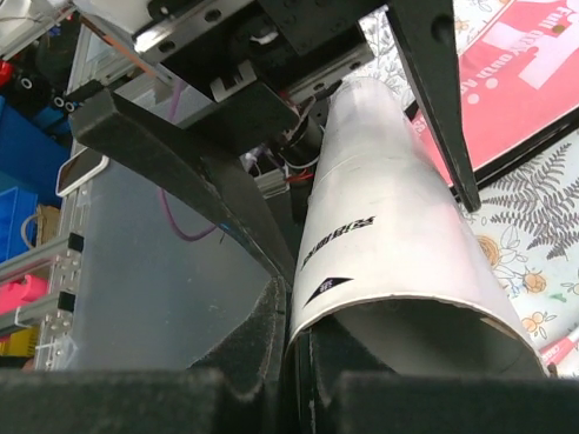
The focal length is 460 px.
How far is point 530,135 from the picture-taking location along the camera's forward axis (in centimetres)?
44.7

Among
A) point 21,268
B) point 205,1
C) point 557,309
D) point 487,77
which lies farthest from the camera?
point 21,268

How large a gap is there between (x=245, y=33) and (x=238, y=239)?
8.6 centimetres

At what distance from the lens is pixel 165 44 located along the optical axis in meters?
0.17

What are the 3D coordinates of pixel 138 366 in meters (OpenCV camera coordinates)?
(-0.206, 0.204, 0.628)

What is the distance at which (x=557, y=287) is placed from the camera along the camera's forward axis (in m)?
0.40

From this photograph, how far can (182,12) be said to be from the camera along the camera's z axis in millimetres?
157

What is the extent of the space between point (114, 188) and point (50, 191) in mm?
1637

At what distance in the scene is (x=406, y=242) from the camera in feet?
0.38

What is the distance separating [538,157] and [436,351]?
0.39 metres

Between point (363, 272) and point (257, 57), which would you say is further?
point (257, 57)

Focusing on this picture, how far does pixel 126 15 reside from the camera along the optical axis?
0.15m

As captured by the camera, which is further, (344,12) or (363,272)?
(344,12)

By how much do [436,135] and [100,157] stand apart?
0.79 m

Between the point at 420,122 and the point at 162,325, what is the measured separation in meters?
0.42

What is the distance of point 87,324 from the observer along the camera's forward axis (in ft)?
2.37

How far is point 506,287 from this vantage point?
0.42 meters

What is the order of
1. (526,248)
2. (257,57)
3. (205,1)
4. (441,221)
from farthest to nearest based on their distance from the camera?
(526,248) → (257,57) → (205,1) → (441,221)

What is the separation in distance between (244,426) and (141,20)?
0.486 feet

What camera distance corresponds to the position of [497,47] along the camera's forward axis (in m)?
0.51

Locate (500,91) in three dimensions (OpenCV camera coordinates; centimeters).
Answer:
(21.8, -13.0, 47.3)

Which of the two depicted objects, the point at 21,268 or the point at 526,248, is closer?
the point at 526,248

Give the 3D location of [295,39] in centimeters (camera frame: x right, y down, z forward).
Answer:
(0.2, -6.6, 17.4)
